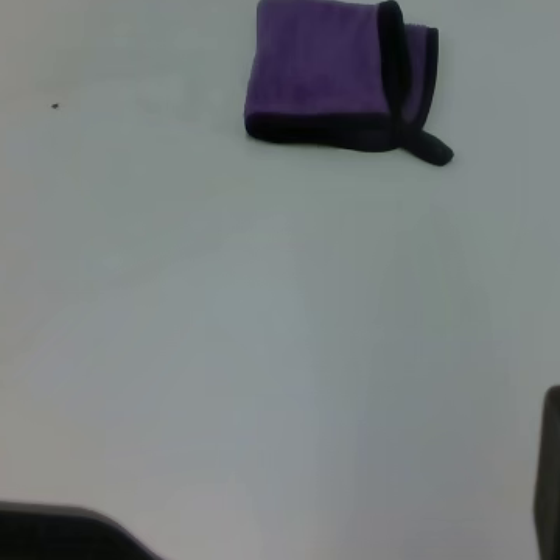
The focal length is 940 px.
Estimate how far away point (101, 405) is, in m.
0.49
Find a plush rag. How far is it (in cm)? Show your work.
Location: (344, 77)
Endpoints: (253, 63), (434, 86)
Span in pixels = sqrt((434 - 253)^2 + (86 - 63)^2) = 182 px
Physical span: about 11.5 cm
Distance = focal length * physical span / span in pixels = 940 * 11.5 / 182 = 59.4 cm
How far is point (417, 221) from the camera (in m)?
0.55
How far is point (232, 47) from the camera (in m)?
0.62
